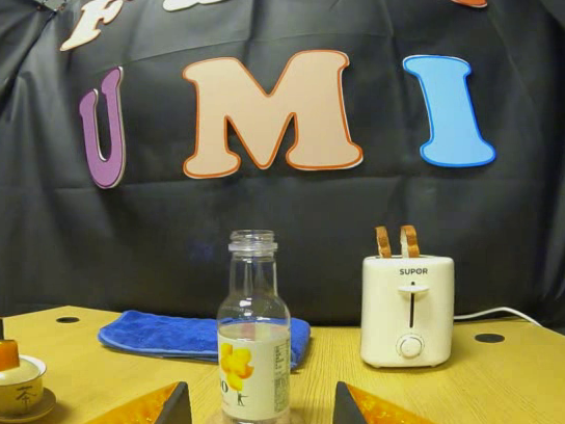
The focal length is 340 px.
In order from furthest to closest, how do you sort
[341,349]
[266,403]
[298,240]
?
1. [298,240]
2. [341,349]
3. [266,403]

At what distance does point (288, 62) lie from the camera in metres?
0.690

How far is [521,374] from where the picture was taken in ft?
0.954

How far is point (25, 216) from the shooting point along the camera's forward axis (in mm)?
769

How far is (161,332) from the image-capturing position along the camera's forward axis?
45.9 cm

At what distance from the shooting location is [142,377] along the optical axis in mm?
340

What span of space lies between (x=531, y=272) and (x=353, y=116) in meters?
0.519

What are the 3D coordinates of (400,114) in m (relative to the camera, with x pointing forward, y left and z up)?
(0.631, -0.240, 0.230)

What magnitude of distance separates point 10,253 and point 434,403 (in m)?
1.099

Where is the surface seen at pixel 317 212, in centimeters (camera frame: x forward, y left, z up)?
(64.2, -6.8, 0.0)

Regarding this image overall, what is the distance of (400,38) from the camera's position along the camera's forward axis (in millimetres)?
652

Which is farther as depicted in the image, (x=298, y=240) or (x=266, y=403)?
(x=298, y=240)

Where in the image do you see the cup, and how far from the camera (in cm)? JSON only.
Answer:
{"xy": [9, 388], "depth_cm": 17.3}

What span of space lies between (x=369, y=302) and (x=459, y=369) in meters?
0.165

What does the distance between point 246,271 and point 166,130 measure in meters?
0.596

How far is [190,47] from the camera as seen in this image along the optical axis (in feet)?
2.458

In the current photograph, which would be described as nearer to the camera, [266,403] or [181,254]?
[266,403]

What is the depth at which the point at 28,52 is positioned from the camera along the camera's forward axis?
89.0 cm
